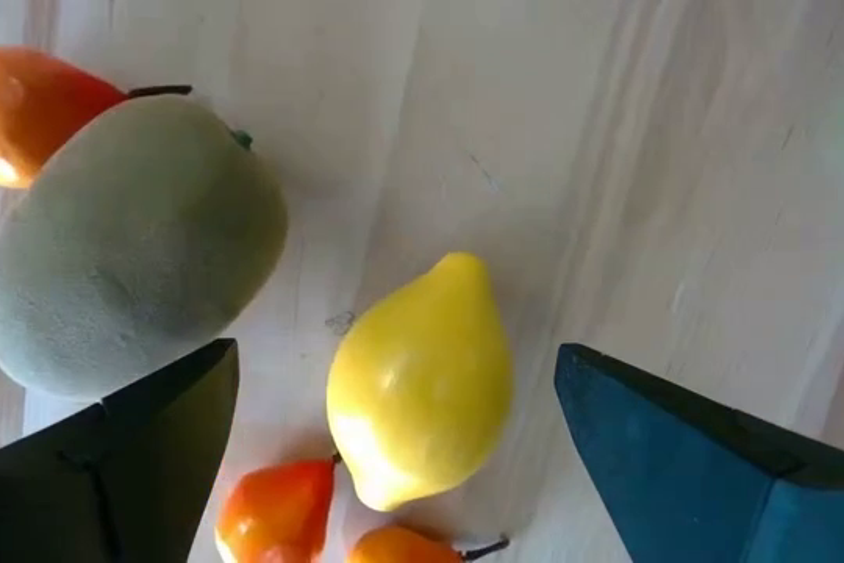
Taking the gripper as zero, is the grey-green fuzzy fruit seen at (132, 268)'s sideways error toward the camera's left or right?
left

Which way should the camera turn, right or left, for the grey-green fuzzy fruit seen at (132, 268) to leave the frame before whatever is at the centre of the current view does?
right

